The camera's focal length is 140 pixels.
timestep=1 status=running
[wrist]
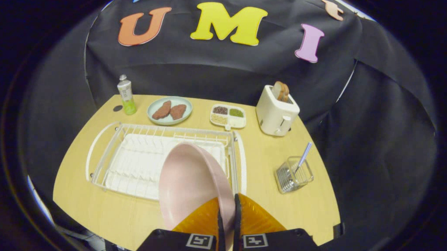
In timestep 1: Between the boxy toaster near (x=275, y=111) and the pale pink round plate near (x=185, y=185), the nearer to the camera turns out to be the pale pink round plate.
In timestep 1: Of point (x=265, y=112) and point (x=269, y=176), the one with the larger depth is point (x=265, y=112).
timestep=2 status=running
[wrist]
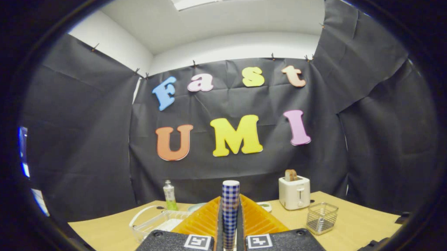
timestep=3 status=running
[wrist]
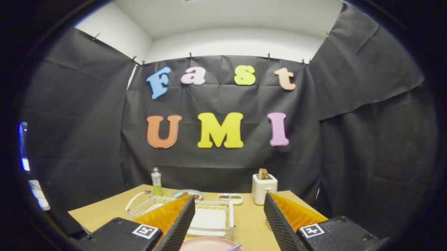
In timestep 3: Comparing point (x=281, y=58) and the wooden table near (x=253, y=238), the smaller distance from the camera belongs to the wooden table near (x=253, y=238).
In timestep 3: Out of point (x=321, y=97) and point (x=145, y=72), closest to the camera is point (x=321, y=97).
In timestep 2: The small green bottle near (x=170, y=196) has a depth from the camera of 24.5 inches.
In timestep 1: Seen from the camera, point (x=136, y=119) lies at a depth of 22.3 inches.
